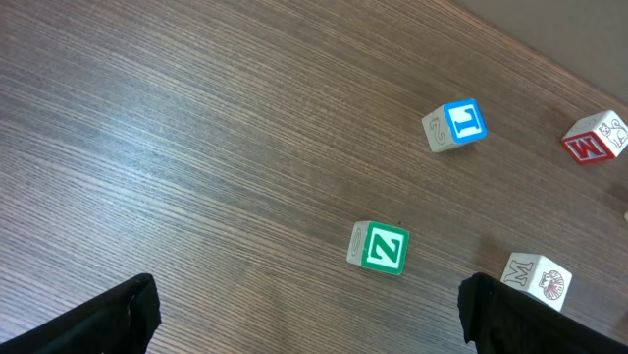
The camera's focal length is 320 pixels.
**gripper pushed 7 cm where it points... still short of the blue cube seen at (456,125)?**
Yep

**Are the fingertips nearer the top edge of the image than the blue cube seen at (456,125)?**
Nope

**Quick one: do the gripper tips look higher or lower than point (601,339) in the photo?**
Higher

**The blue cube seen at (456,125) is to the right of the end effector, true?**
Yep

